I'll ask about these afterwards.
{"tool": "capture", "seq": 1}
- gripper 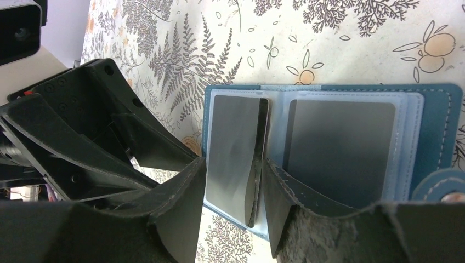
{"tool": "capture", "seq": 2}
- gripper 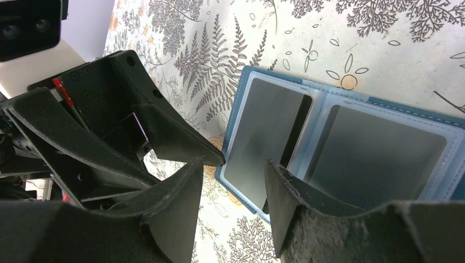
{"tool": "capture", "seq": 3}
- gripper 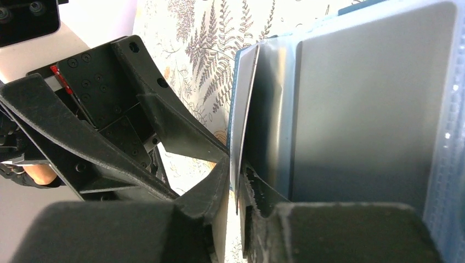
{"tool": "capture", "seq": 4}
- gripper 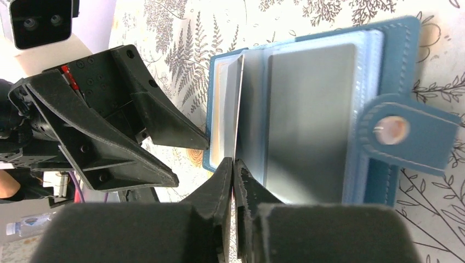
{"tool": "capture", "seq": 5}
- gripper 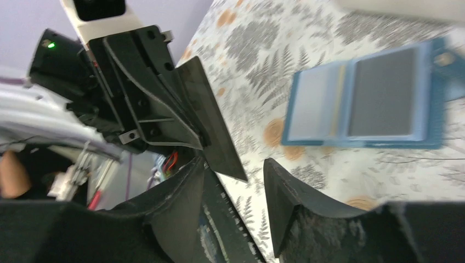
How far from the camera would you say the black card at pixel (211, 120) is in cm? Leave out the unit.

16.9

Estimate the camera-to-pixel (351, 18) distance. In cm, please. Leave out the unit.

28.9

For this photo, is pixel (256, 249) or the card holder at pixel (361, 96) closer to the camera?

card holder at pixel (361, 96)

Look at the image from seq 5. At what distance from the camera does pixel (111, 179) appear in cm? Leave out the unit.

79.5

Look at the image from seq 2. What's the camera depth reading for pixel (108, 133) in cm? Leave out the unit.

18.6

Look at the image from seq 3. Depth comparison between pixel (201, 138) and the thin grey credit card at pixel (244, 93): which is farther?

pixel (201, 138)

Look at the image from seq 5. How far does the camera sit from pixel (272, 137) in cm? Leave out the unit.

32.2

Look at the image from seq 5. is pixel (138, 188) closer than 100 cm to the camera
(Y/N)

Y.

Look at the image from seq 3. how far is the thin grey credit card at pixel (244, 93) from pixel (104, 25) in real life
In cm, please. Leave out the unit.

55.2

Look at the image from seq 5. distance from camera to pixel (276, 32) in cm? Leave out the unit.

38.9

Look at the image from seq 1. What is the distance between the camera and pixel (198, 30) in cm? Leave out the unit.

21.9

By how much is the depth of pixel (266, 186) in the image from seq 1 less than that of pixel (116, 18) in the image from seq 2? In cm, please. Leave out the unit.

35.2

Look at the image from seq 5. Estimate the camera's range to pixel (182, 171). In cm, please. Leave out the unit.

11.5

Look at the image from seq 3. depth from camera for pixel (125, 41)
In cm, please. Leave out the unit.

17.0

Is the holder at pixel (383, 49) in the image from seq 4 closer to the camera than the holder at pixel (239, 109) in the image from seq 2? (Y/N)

Y.

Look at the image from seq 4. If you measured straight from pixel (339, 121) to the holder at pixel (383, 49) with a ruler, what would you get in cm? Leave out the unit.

3.4

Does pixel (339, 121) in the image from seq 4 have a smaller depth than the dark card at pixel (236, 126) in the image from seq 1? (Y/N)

Y.

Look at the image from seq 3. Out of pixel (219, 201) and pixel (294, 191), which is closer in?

pixel (219, 201)

